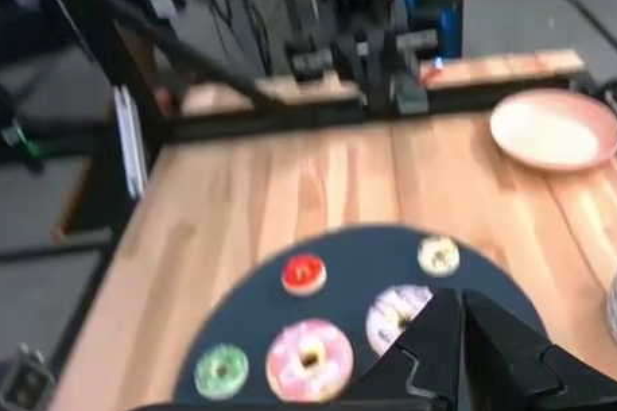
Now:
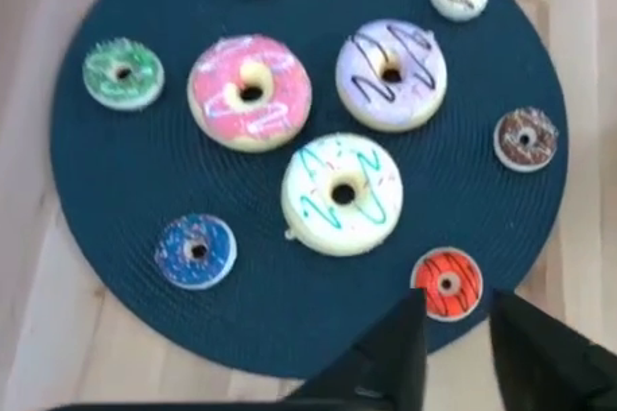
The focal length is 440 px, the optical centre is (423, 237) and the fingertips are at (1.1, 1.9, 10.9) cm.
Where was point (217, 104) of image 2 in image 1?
[288, 373]
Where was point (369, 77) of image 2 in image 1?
[389, 328]
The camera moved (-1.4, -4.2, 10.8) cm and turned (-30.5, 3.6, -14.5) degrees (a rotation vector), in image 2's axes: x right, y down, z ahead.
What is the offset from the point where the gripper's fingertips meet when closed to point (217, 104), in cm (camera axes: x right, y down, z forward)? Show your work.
In image 1: (288, 373)
Lens distortion: small
Corrected for the turn = (288, 373) rotated by (30.5, -3.6, 14.5) degrees = (256, 92)
Shift in x = 256 − 217 = 39 px
Pixels from centre = 256 − 423 = -167 px
Depth = (focal length × move right − pixels from centre × move ahead) / shift = (440 × (-1.4) − (-167) × 10.8) / 39 = (-616 − (-1803.6)) / 39 = 1187.6 / 39 = 30.5 cm
Right of the camera ≈ -14.4 cm
Down from the camera ≈ -9.4 cm
From the fingertips = (right, down, depth) − fingertips = (-14.4, -9.4, 30.5) − (1.1, 1.9, 10.9) = (-15.5, -11.3, 19.6) cm
Is that point where the fingertips would close? no
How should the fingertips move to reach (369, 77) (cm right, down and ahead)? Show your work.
In image 1: (389, 328)
Lens distortion: small
Corrected for the turn = (389, 328) rotated by (30.5, -3.6, 14.5) degrees = (367, 73)
Shift in y = 73 − 77 = -4 px, too small to triangulate
Depth by eye ≈ 31.1 cm
Right of the camera = (x − centre x) × depth / focal length = (369 − 423) × 31.1 / 440 = -3.8 cm
Down from the camera = (y − centre y) × depth / focal length = (77 − 237) × 31.1 / 440 = -11.3 cm
From the fingertips = (right, down, depth) − fingertips = (-3.8, -11.3, 31.1) − (1.1, 1.9, 10.9) = (-4.9, -13.2, 20.2) cm
Is that point where the fingertips would close? no
